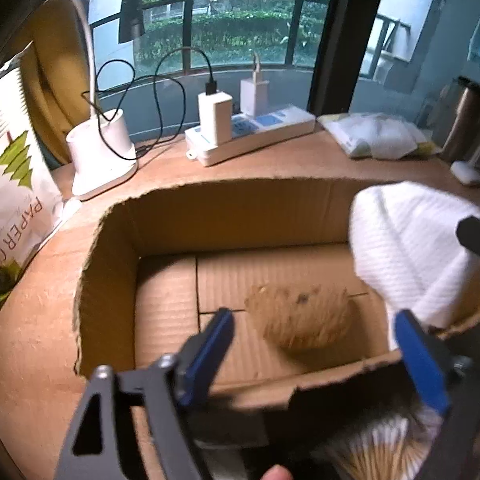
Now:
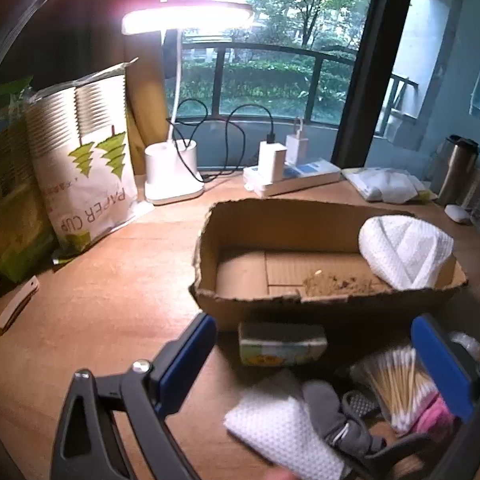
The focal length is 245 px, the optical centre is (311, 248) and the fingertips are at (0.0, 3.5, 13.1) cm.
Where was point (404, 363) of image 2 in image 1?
[389, 443]
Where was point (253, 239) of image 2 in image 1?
[181, 242]
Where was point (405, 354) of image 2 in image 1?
[392, 431]
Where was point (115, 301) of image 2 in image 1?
[45, 345]
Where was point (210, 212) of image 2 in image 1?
[101, 226]
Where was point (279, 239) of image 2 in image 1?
[218, 236]
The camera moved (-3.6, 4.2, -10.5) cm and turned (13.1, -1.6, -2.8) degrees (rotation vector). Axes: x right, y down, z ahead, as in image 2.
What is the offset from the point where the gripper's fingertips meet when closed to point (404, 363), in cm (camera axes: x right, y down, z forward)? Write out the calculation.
Same point in image 1: (389, 443)
Lens distortion: too large to triangulate
Estimated depth ≈ 18.1 cm
Right of the camera ≈ 7.9 cm
Down from the camera ≈ 9.8 cm
From the fingertips = (right, down, depth) - fingertips = (7.9, 9.8, 18.1) - (0.0, 3.5, 13.1) = (7.9, 6.3, 5.0) cm
Between the fingers? no
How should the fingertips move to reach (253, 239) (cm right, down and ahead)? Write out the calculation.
Same point in image 1: (181, 242)
Lens distortion: too large to triangulate
Estimated depth ≈ 28.4 cm
Right of the camera ≈ -7.0 cm
Down from the camera ≈ -1.1 cm
From the fingertips = (right, down, depth) - fingertips = (-7.0, -1.1, 28.4) - (0.0, 3.5, 13.1) = (-7.0, -4.6, 15.3) cm
Between the fingers? no
